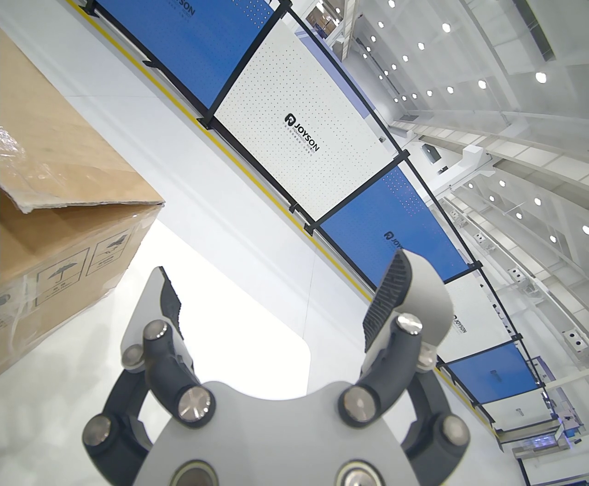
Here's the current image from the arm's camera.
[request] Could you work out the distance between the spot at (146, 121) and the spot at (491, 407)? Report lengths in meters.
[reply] approximately 5.88 m
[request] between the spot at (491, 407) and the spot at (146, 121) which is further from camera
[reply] the spot at (491, 407)
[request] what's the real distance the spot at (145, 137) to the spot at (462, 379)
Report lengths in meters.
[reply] approximately 4.67 m
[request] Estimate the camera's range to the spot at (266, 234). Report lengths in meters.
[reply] approximately 1.81 m
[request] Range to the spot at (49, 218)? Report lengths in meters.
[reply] approximately 0.13 m
